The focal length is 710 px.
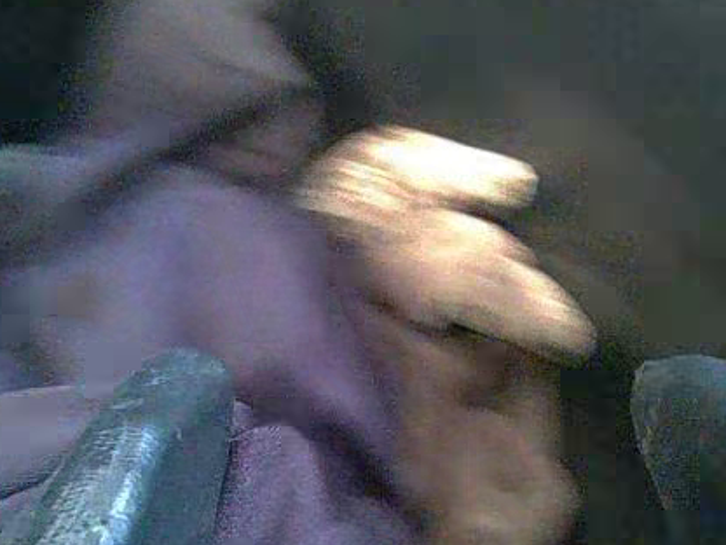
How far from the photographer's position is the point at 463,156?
0.750ft

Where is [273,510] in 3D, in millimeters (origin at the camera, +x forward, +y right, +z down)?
(106, -14, 36)

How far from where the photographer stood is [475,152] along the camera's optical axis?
229 millimetres

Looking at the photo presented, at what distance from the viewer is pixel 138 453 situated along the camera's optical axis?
0.229ft

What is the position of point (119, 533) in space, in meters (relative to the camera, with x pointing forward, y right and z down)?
(0.062, -0.022, 0.023)

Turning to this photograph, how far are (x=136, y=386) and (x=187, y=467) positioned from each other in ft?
0.041

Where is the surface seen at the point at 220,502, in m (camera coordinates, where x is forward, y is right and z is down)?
(0.092, -0.019, 0.030)

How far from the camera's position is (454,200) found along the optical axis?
0.223m

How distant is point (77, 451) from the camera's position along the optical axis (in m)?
0.070

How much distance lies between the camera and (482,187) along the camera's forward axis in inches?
8.72

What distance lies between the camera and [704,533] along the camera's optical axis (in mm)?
81

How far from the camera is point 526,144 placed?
0.222m

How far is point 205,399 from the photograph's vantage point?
85mm
